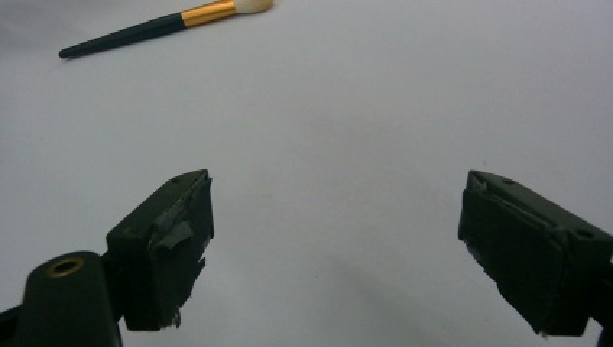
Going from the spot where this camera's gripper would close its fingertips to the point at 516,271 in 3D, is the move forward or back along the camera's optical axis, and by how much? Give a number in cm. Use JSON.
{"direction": "back", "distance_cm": 4.0}

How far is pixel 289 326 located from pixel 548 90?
0.738 feet

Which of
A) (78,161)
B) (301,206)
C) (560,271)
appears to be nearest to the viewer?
(560,271)

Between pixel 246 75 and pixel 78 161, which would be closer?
pixel 78 161

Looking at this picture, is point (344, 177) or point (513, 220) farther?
point (344, 177)

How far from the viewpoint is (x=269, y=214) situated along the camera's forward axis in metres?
0.176

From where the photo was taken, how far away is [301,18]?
0.274 m

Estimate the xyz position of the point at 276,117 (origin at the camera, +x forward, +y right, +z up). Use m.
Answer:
(0.214, -0.020, 0.038)

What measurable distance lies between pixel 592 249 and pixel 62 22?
40.0 centimetres

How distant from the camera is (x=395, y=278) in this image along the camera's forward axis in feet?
0.504

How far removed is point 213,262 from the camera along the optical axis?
0.163 metres

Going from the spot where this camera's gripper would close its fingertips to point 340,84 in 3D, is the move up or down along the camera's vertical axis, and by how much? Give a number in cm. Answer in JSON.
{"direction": "up", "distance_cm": 7.0}

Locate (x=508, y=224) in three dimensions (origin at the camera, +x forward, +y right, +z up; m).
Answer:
(0.074, 0.048, -0.012)

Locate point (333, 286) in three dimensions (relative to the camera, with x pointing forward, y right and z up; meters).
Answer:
(0.153, 0.013, -0.056)

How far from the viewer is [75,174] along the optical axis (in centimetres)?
19.8

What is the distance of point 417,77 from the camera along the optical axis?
0.227 meters

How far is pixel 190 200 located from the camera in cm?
8.3

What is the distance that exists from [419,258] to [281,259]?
7.0 cm

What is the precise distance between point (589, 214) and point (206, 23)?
1.004ft

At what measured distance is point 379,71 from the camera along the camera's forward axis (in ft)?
0.761

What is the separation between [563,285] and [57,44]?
1.217ft

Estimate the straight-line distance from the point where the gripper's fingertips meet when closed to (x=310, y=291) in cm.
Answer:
6.5

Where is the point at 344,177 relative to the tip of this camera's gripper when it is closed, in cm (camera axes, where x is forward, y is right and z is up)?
(7.3, 1.4, 0.4)

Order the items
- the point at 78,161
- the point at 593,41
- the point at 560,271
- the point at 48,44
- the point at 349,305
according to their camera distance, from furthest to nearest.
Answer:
the point at 48,44
the point at 593,41
the point at 78,161
the point at 349,305
the point at 560,271

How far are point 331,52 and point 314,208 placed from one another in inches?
5.32

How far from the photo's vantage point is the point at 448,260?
156 mm

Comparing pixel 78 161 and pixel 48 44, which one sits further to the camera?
pixel 48 44
